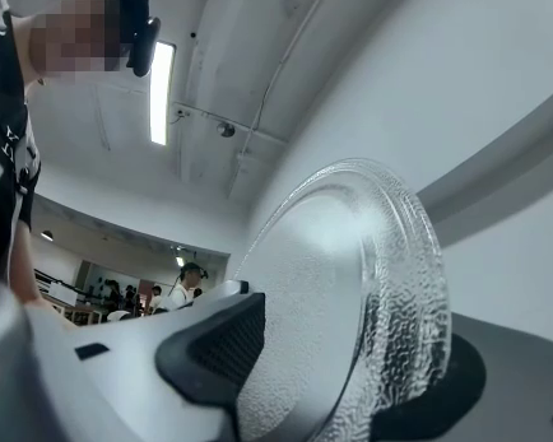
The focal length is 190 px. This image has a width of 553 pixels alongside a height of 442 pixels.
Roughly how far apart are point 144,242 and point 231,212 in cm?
338.6

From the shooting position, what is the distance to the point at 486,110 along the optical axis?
288 millimetres

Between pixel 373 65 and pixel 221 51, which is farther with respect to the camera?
pixel 221 51

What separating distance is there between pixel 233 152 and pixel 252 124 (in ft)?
2.394

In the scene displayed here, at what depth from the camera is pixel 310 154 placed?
4.889 feet

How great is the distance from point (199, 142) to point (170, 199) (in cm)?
115.2

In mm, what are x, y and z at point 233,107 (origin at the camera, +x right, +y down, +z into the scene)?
(-553, -1332, 2106)

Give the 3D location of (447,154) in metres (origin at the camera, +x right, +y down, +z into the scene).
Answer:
(0.507, -0.199, 0.412)

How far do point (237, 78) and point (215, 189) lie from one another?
206.0 cm

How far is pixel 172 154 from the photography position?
9.354 feet

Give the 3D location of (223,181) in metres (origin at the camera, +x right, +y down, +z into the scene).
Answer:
(-0.922, -0.669, 3.308)

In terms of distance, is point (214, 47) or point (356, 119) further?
point (214, 47)

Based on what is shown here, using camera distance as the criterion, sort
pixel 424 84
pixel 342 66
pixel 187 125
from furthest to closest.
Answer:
pixel 187 125 → pixel 342 66 → pixel 424 84

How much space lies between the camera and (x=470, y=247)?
0.416m

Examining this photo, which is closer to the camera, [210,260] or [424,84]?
[424,84]

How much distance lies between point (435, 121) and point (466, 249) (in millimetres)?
453

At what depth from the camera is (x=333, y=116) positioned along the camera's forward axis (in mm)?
1248

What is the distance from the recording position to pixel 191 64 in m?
1.663

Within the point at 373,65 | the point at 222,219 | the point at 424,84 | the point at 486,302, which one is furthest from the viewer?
the point at 222,219

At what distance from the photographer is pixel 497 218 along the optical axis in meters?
0.343

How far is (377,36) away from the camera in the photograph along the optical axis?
883mm

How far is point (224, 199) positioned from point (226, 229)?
0.582 metres

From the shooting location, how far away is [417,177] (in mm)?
517
